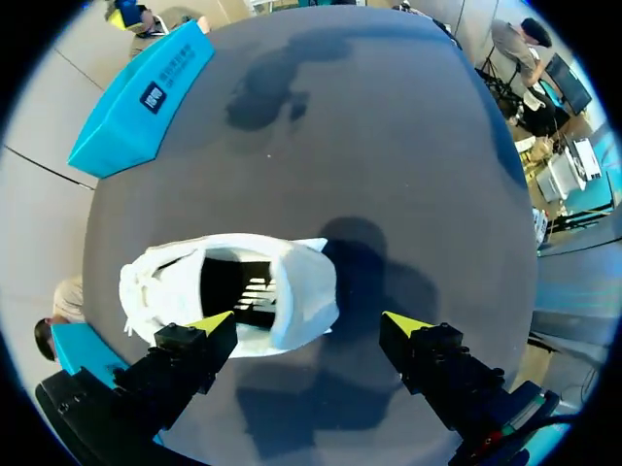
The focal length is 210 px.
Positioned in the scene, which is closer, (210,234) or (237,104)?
(210,234)

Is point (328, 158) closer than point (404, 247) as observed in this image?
No

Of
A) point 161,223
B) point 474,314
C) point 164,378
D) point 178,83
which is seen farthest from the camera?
point 178,83

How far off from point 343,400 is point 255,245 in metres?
0.198

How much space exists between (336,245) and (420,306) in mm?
111

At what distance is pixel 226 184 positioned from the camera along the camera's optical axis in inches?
9.46

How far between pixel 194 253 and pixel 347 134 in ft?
0.699

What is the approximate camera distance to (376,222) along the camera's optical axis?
0.673 ft

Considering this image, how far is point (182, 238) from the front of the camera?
239mm

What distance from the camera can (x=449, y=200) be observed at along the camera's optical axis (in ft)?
0.641

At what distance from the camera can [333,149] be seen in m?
0.227

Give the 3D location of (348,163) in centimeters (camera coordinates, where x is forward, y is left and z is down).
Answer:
(22.1, -4.5, -8.5)

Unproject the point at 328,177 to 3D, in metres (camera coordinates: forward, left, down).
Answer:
(0.221, -0.022, -0.068)

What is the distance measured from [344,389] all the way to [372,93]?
1.264 ft

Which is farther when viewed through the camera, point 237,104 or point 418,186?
point 237,104

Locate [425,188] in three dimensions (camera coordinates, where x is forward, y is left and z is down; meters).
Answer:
(0.202, -0.132, -0.056)

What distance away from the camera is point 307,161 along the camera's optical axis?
9.01 inches

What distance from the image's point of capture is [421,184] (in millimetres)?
204

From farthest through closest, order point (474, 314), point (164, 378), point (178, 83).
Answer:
point (178, 83)
point (474, 314)
point (164, 378)

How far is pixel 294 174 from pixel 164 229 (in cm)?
20.5

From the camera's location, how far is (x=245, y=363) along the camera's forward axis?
19.9cm

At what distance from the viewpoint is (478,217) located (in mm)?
185

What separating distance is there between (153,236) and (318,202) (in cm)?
25.4
